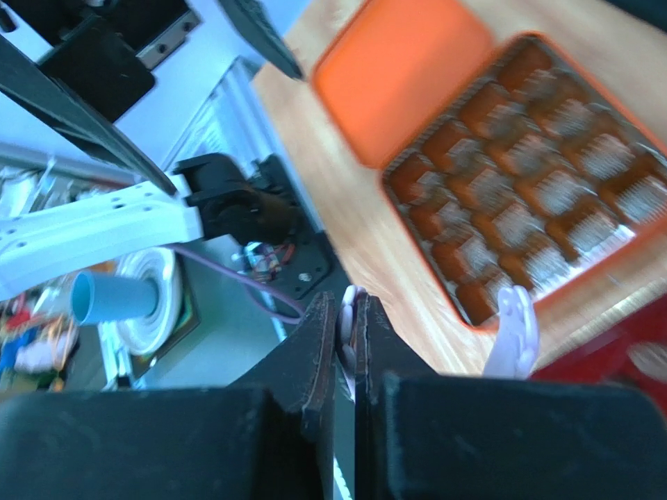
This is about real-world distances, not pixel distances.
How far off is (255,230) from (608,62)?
37.0 centimetres

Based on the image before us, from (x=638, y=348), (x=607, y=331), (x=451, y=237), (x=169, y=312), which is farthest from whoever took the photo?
(x=169, y=312)

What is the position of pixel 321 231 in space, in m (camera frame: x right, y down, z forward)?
(-0.014, -0.022, 0.546)

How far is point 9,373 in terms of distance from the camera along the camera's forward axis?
10.076ft

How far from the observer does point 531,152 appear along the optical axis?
36.9 centimetres

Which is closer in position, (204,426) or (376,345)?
(204,426)

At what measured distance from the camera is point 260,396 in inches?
1.46

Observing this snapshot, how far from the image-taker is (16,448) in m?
0.031

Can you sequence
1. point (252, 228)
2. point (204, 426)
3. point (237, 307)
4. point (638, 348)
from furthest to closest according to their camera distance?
point (237, 307), point (252, 228), point (638, 348), point (204, 426)

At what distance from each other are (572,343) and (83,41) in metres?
0.384

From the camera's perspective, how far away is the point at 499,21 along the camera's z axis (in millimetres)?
420

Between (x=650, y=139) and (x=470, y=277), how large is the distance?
0.542 ft

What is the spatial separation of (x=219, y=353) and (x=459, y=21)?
1.696 ft

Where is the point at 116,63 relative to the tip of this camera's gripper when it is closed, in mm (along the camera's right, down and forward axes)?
(-122, -119, 97)

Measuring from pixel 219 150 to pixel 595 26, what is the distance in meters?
0.528

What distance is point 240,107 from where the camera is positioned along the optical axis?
687 millimetres

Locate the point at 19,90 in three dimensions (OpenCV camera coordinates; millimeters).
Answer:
(-141, -71, 202)

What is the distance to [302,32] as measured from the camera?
0.612m

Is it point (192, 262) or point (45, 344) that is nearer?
point (192, 262)

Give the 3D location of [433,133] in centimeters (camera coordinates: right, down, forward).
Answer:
(9.1, -10.5, 40.2)

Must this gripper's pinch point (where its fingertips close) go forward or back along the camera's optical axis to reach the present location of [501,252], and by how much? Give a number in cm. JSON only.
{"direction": "forward", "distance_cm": 22.7}

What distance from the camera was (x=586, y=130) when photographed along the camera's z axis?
1.126 feet

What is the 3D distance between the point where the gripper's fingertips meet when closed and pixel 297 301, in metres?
0.408

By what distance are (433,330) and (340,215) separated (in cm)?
17.8

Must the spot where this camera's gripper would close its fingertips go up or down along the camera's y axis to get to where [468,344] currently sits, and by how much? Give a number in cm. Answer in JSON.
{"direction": "down", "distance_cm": 6.9}

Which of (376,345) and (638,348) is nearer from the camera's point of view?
(376,345)

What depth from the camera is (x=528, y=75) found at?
0.360m
